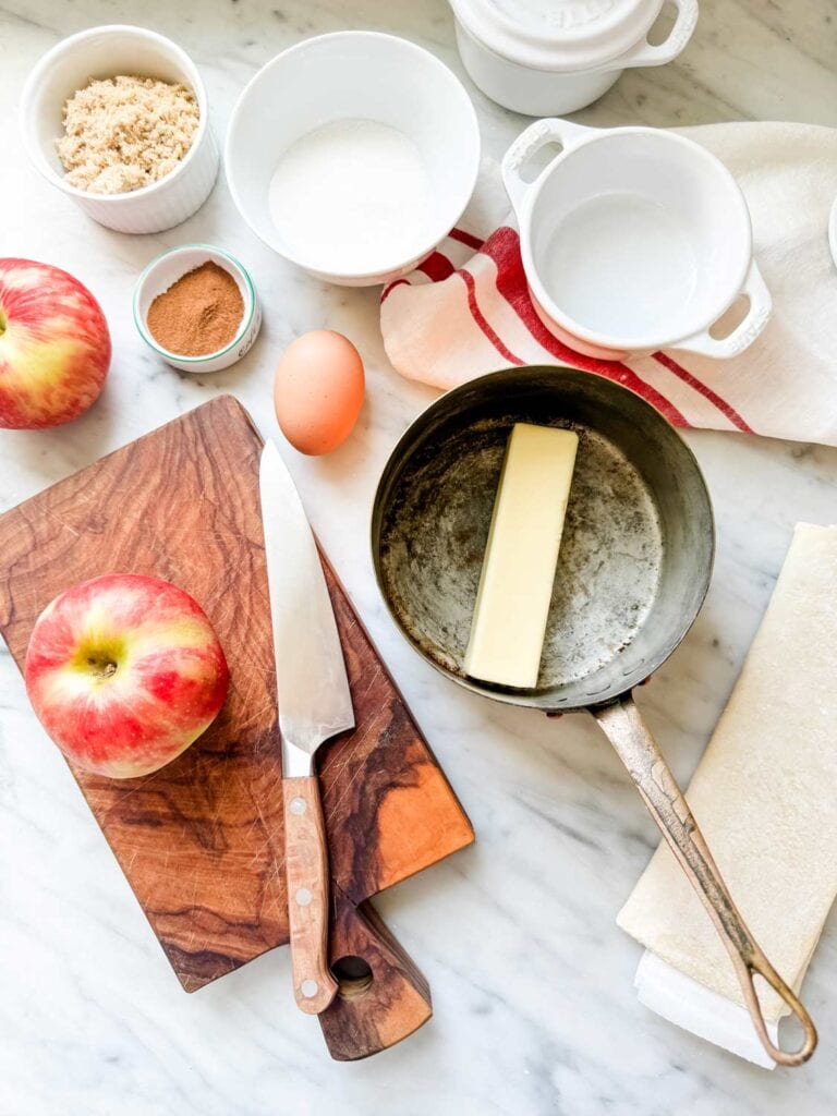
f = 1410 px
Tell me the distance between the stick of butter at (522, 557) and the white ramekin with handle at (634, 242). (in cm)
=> ~15.9 centimeters.
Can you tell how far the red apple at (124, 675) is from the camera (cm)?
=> ~59.0 centimeters.
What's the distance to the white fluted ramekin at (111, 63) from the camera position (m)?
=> ~0.650 meters.
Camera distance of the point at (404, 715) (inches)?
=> ~25.2 inches.
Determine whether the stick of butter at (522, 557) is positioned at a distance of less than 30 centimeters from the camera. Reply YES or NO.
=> NO.
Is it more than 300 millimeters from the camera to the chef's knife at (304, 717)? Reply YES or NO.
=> YES.
